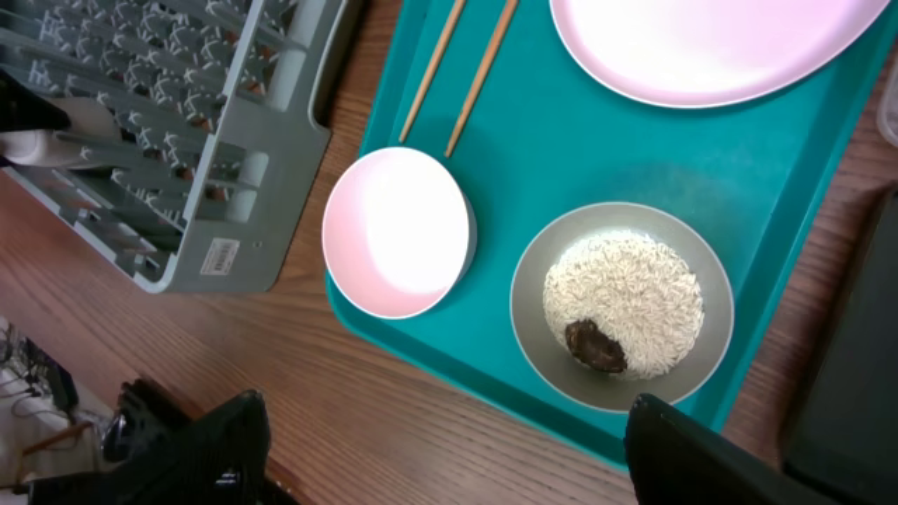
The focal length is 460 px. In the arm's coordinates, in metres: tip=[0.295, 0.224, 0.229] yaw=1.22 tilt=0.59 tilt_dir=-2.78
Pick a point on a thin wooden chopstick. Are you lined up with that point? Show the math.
Thin wooden chopstick: pixel (503, 23)
Going straight down, the gripper lands at: (580, 308)
Offset right in the picture ≈ -0.057 m
Offset up in the picture ≈ 0.202 m
Picture right, in the arm's axes = (cos(yaw), sin(yaw)) = (cos(1.22), sin(1.22)) = (0.344, 0.939)
Picture up, in the arm's axes = (-sin(yaw), cos(yaw)) = (-0.939, 0.344)
Move = offset right × picture right + offset up × picture up = -0.057 × (0.344, 0.939) + 0.202 × (-0.939, 0.344) = (-0.209, 0.016) m
New position = tip + move = (0.295, 0.224) + (-0.209, 0.016) = (0.086, 0.240) m
Distance to move = √((-0.209)² + 0.016²) = 0.210 m
Lined up (within 0.02 m)? 0.210 ≥ 0.02, so no
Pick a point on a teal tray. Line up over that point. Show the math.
Teal tray: pixel (566, 147)
Going straight down, the gripper lands at: (580, 308)
Offset right in the picture ≈ -0.012 m
Offset up in the picture ≈ 0.108 m
Picture right, in the arm's axes = (cos(yaw), sin(yaw)) = (cos(1.22), sin(1.22)) = (0.344, 0.939)
Picture up, in the arm's axes = (-sin(yaw), cos(yaw)) = (-0.939, 0.344)
Move = offset right × picture right + offset up × picture up = -0.012 × (0.344, 0.939) + 0.108 × (-0.939, 0.344) = (-0.106, 0.026) m
New position = tip + move = (0.295, 0.224) + (-0.106, 0.026) = (0.189, 0.250) m
Distance to move = √((-0.106)² + 0.026²) = 0.109 m
Already lined up (within 0.02 m)? 0.109 ≥ 0.02, so no
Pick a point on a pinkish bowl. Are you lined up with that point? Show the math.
Pinkish bowl: pixel (400, 226)
Going straight down, the gripper lands at: (580, 308)
Offset right in the picture ≈ -0.137 m
Offset up in the picture ≈ 0.055 m
Picture right, in the arm's axes = (cos(yaw), sin(yaw)) = (cos(1.22), sin(1.22)) = (0.344, 0.939)
Picture up, in the arm's axes = (-sin(yaw), cos(yaw)) = (-0.939, 0.344)
Move = offset right × picture right + offset up × picture up = -0.137 × (0.344, 0.939) + 0.055 × (-0.939, 0.344) = (-0.099, -0.110) m
New position = tip + move = (0.295, 0.224) + (-0.099, -0.110) = (0.196, 0.114) m
Distance to move = √((-0.099)² + (-0.110)²) = 0.148 m
Lined up (within 0.02 m)? 0.148 ≥ 0.02, so no
